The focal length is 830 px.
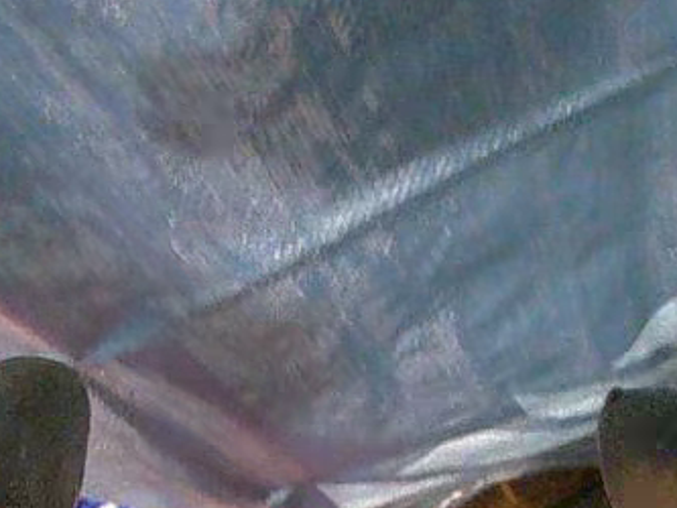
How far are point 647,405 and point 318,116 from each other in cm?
10.6

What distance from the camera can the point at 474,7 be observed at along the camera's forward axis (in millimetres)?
176

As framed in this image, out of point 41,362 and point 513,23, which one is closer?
point 41,362

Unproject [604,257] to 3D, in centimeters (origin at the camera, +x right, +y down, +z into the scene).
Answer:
(8.9, 0.2, 28.5)

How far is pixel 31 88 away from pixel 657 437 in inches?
4.88

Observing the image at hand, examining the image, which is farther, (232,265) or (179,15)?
(232,265)

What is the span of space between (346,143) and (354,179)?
12 millimetres

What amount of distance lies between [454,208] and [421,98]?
40 millimetres

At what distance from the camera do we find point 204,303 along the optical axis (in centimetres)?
22.2

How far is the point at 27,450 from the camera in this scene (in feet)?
0.25

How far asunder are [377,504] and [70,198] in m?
0.31

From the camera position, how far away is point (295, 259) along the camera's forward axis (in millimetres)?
215

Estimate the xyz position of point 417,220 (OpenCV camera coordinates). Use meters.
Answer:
(0.020, -0.008, 0.218)

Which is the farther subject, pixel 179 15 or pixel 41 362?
pixel 179 15

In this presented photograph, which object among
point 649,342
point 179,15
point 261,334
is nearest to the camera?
point 179,15

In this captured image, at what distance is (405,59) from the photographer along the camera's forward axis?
0.18 meters

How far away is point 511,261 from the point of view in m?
0.26

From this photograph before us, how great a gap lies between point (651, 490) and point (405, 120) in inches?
4.56

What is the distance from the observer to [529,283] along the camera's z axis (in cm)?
27.3

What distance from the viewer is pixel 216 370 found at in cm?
25.3

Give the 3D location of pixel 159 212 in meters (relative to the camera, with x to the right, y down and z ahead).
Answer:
(-0.041, -0.009, 0.190)

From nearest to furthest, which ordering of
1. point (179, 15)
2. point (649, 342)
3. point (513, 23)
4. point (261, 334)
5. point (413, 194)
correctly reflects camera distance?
point (179, 15), point (513, 23), point (413, 194), point (261, 334), point (649, 342)

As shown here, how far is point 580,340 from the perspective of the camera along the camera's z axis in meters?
0.33
